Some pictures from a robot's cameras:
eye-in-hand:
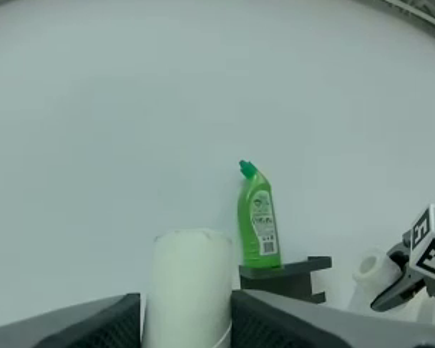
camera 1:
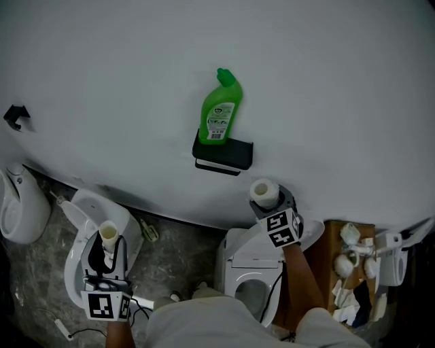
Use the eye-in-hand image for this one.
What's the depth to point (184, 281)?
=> 8.1 centimetres.
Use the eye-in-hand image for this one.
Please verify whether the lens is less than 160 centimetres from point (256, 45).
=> Yes.
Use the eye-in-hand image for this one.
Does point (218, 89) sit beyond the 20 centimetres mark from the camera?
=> Yes.
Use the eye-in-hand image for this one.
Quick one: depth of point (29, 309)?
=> 32.3 centimetres.
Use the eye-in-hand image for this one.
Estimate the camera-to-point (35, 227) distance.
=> 39.3 centimetres.
